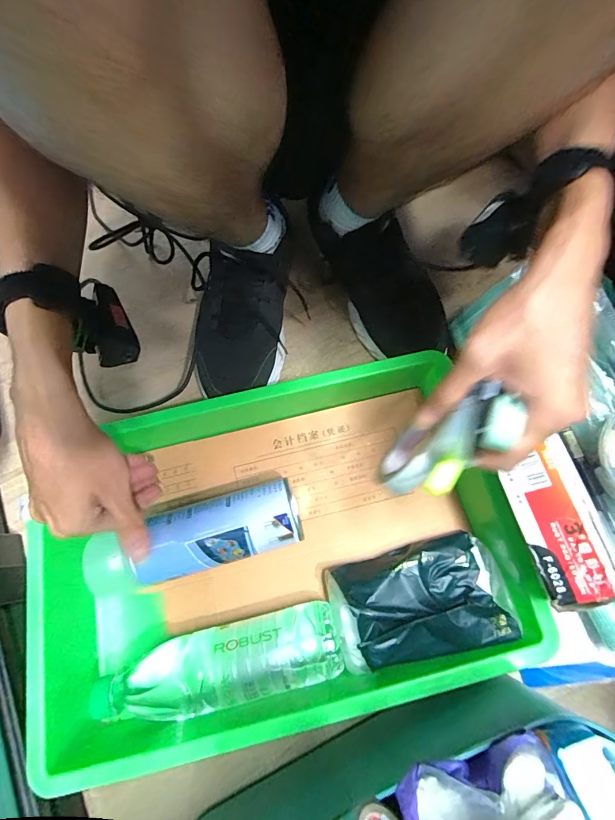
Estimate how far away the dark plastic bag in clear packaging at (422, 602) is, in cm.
35.8
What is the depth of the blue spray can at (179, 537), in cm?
37.9
